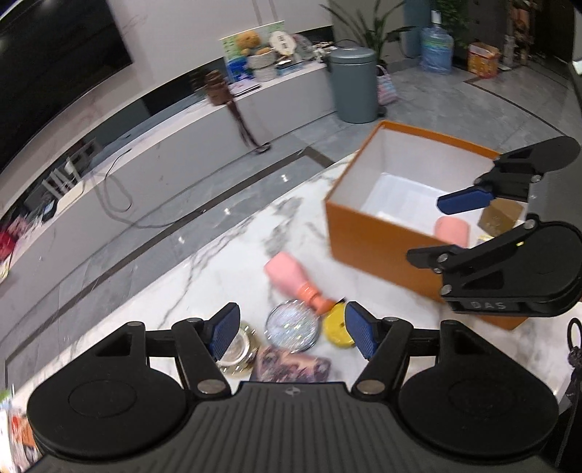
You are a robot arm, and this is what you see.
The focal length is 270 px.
Query: Give a pixel on the marble table, and its distance along the optical axis in centimeters.
Result: [226, 255], 43.3 cm
Query: What's the extra depth of point [479, 92] beyond the brown block at [504, 215]? Give it in centimeters.
Result: 115.8
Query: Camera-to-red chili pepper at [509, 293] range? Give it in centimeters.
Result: not in the image
